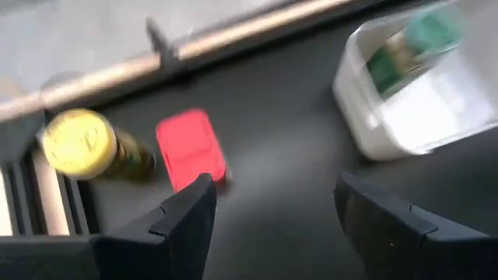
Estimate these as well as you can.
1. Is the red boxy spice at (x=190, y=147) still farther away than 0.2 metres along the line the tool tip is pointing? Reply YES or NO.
NO.
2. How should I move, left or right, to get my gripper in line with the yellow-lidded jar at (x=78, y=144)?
left
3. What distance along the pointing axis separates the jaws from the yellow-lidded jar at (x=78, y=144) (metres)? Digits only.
0.084
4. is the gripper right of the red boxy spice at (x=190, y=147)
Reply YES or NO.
YES.
